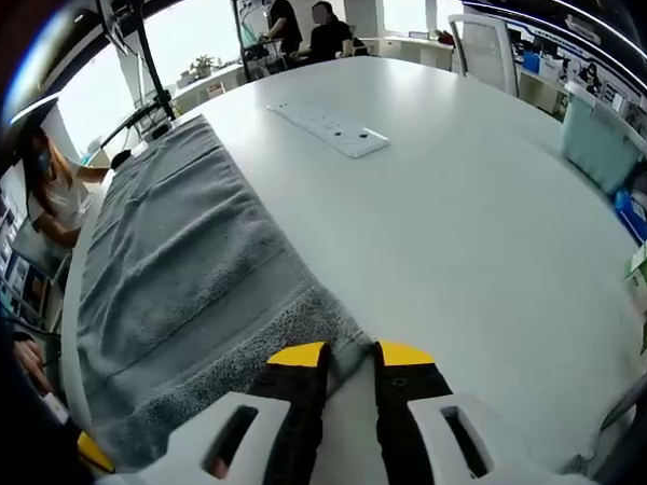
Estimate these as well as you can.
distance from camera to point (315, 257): 16.2 centimetres
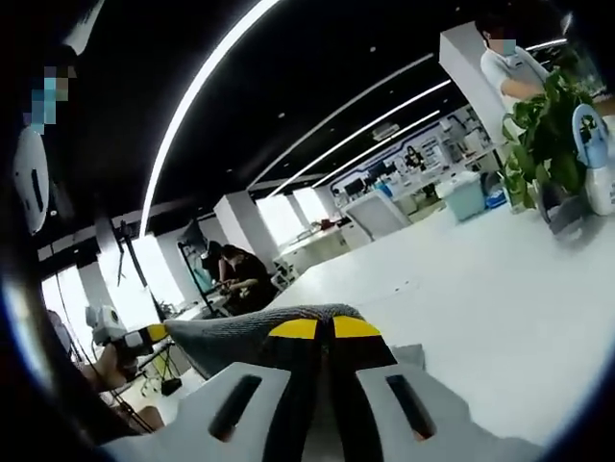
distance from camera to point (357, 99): 332.6 centimetres
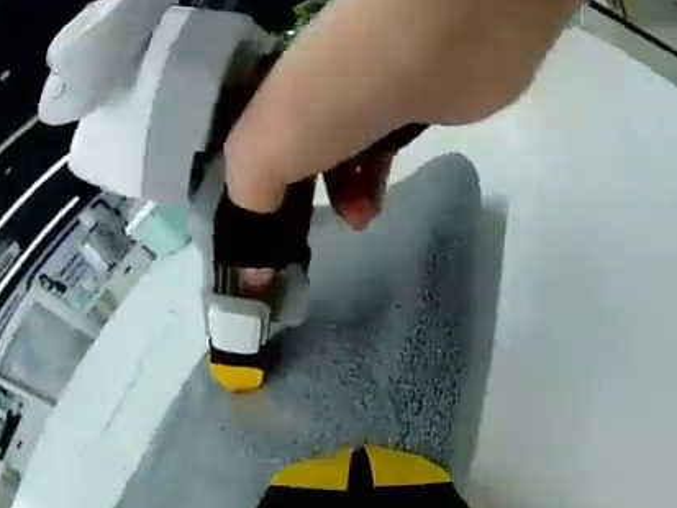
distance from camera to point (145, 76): 8.2 centimetres
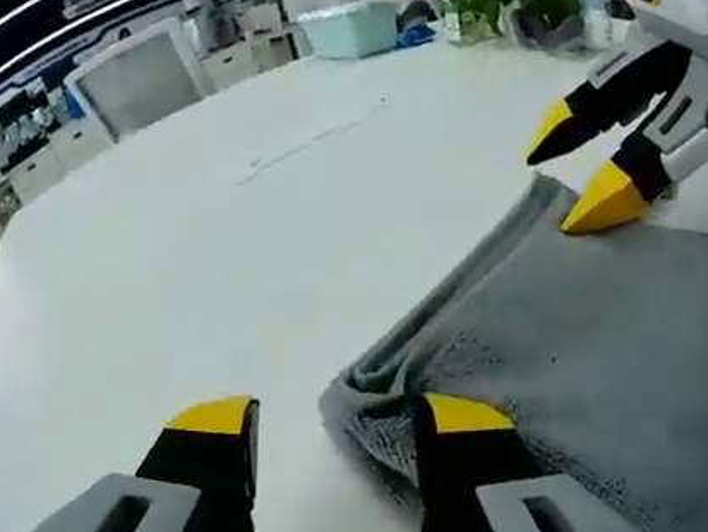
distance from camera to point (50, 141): 165.8 centimetres
